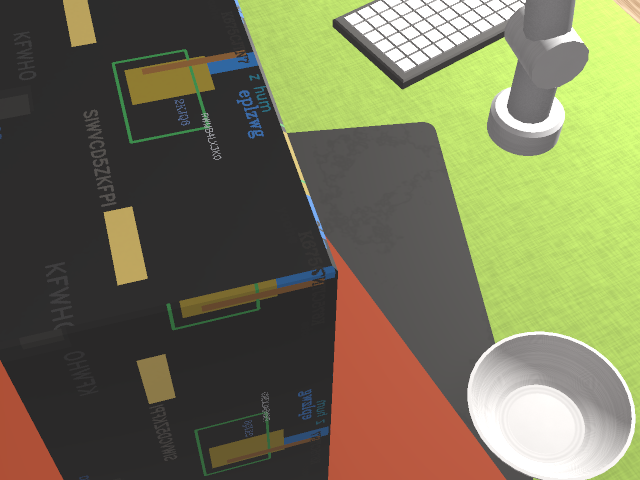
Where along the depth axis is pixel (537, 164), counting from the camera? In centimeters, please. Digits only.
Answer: 94.9
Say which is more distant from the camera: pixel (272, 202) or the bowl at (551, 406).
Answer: bowl at (551, 406)
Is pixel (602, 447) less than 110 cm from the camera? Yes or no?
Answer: yes
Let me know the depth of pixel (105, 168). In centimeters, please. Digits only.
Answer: 16.7
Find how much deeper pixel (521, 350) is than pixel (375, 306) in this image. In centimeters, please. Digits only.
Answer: 29.1
